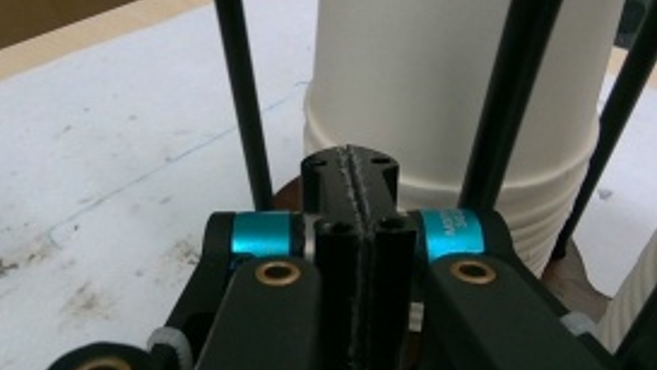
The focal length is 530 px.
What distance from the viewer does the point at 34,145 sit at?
238mm

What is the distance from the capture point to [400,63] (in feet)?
0.35

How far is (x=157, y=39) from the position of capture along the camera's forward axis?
0.32 m

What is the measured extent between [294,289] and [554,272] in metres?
0.13

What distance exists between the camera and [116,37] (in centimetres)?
32.2

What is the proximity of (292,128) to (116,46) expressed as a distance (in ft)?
0.46

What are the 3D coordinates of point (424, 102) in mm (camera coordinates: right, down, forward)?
(19, -17, 109)

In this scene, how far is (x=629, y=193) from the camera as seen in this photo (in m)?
0.21

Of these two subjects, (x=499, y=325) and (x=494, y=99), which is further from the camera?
(x=494, y=99)

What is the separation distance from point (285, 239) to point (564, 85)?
0.07 meters

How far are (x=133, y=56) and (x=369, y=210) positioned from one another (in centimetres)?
26.5

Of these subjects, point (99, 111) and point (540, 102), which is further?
point (99, 111)

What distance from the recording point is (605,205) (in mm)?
204

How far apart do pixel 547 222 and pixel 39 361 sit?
0.493ft

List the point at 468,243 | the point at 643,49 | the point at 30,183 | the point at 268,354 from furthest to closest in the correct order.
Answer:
the point at 30,183 → the point at 643,49 → the point at 468,243 → the point at 268,354

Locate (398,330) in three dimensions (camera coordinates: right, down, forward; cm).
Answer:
(1.1, 2.3, 8.0)

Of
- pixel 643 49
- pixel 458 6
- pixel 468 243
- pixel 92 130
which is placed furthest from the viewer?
pixel 92 130

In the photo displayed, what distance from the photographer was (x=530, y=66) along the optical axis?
3.26 inches

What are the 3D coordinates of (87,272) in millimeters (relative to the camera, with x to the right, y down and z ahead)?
(-85, 31, 179)

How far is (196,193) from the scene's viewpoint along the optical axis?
21.1 centimetres

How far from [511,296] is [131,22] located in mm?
350

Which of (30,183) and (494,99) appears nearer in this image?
(494,99)

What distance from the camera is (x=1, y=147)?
0.776ft
